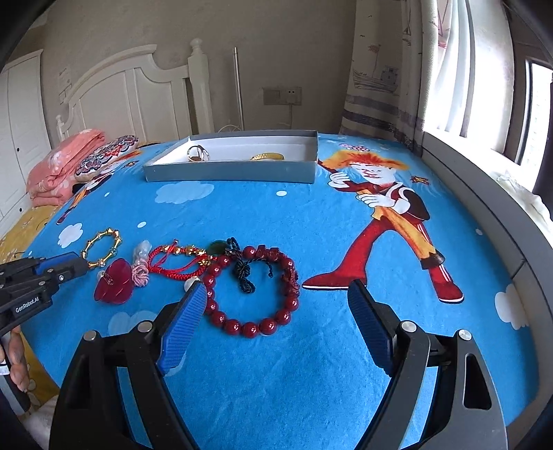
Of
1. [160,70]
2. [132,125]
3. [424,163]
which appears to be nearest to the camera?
[424,163]

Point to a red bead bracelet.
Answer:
(254, 294)

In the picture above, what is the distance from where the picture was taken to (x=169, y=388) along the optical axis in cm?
9.6

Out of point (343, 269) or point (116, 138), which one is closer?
point (343, 269)

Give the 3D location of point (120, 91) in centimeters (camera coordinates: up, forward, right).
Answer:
(79.5, 78.3, -91.3)

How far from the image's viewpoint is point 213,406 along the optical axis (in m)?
0.091

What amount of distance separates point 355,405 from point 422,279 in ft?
0.391

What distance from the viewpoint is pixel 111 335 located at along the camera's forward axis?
119 millimetres

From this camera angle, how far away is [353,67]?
21.33 inches

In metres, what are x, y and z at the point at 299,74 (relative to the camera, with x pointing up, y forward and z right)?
(0.687, 0.766, 0.096)

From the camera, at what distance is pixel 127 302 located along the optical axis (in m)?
0.145

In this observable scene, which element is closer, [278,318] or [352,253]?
[278,318]

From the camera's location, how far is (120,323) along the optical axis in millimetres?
129

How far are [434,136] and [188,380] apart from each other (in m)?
0.504

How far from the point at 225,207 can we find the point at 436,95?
47.5 centimetres

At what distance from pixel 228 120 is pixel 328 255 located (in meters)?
0.981

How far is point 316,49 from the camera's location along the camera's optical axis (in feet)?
2.216

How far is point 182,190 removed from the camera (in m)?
0.287
